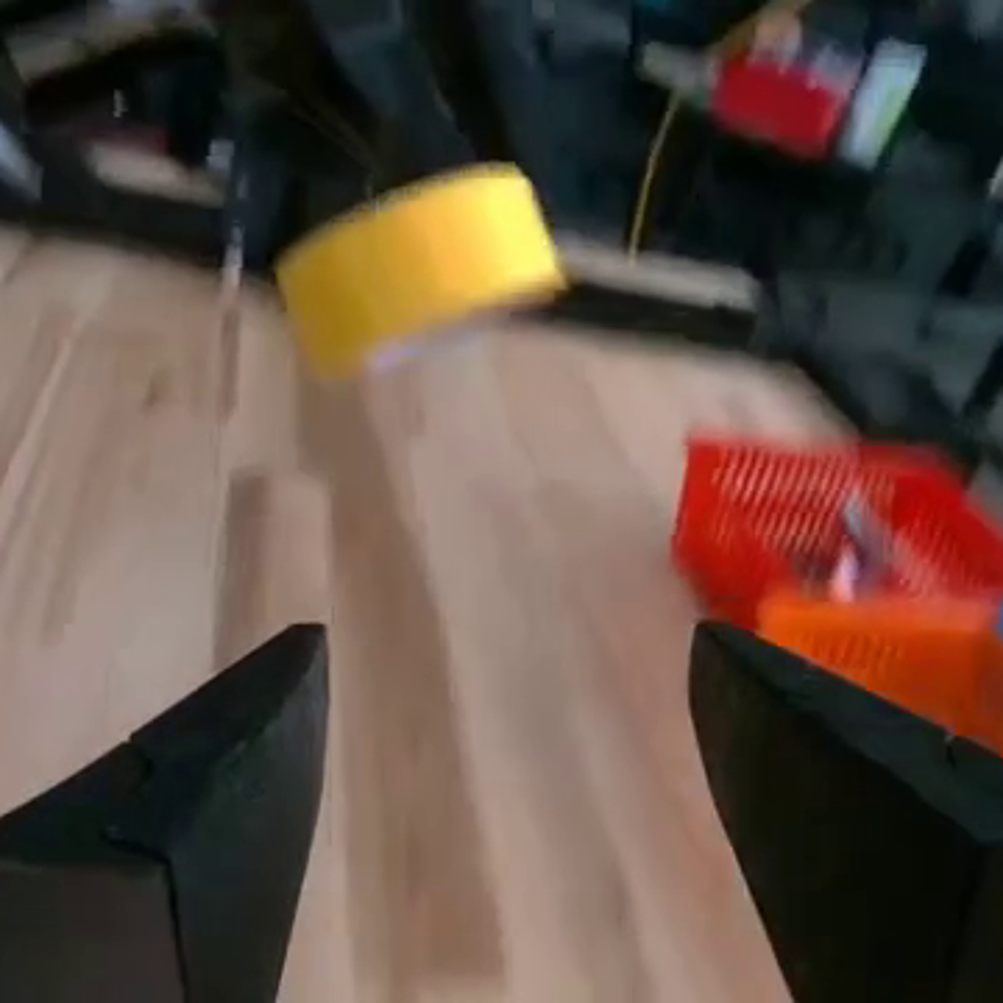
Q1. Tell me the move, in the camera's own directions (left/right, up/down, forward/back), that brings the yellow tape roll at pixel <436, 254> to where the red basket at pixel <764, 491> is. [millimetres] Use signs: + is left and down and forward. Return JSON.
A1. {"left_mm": -160, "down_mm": 47, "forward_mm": 254}

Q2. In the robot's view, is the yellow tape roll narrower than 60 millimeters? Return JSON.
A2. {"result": true}

